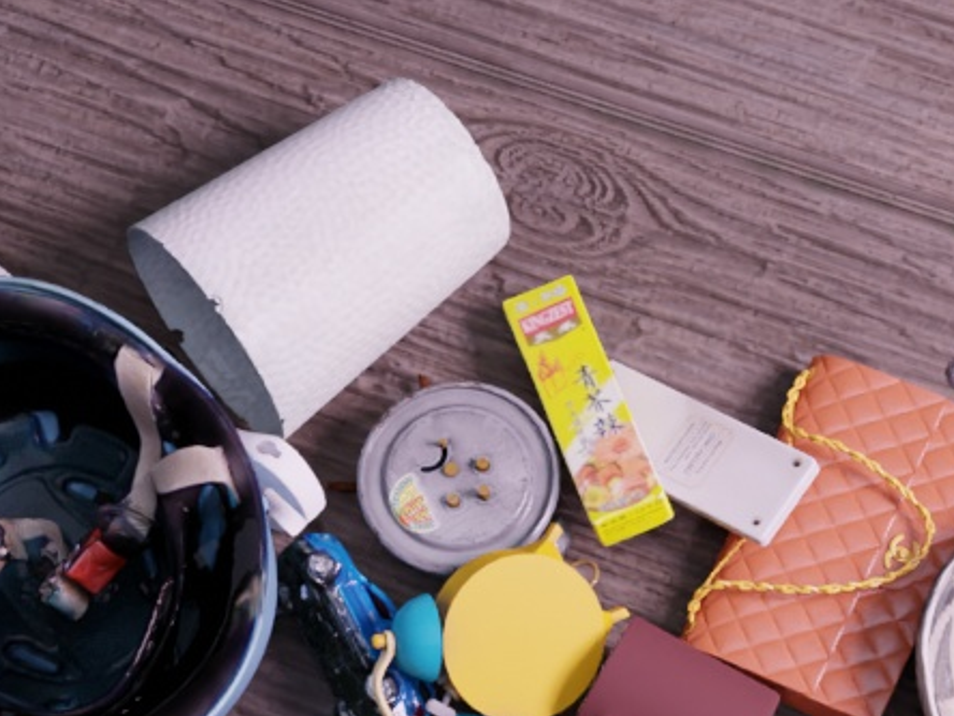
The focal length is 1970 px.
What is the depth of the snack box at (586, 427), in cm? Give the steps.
Opposite edges: (537, 288), (640, 535)
True size ≈ 13.9 cm
Size in pixels = √((640 − 537)² + (535 − 288)²) = 268 px
Distance = focal length × true size / size in pixels = 1970 × 13.9 / 268 = 102.2 cm
